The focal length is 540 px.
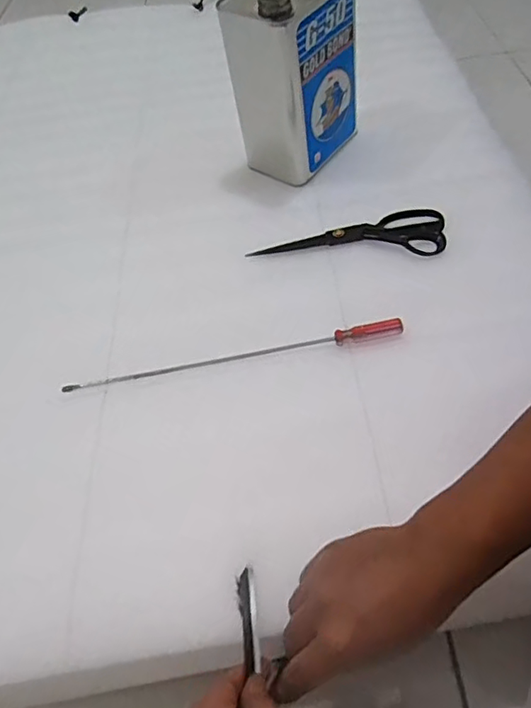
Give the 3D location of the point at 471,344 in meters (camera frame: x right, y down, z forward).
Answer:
(0.213, -0.011, 0.549)

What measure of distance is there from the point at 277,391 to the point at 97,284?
27.7 centimetres

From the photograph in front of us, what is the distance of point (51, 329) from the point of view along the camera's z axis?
639mm

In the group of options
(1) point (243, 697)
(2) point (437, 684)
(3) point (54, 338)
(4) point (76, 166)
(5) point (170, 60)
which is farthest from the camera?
(5) point (170, 60)

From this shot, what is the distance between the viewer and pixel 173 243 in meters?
0.695

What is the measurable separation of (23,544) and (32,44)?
94.7 centimetres

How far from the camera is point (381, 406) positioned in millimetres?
525

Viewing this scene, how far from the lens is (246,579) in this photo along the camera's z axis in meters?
0.461

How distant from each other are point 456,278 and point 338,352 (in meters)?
0.170

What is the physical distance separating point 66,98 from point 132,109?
0.136m

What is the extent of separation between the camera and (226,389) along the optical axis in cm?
55.7

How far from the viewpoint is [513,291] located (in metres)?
0.588

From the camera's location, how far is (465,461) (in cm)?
48.0

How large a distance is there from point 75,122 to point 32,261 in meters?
0.319

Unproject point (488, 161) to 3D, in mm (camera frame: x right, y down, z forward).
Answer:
(321, -277, 731)

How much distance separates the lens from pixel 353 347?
0.562 m

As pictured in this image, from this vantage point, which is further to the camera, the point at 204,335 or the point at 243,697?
the point at 204,335

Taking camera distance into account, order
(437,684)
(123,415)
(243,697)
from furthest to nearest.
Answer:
(123,415), (437,684), (243,697)

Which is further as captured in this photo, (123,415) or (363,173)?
(363,173)

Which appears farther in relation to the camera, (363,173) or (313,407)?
(363,173)

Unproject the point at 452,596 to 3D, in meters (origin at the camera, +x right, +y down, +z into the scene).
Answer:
(0.114, 0.144, 0.340)

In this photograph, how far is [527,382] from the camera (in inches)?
20.35

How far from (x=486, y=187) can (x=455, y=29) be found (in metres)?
0.752
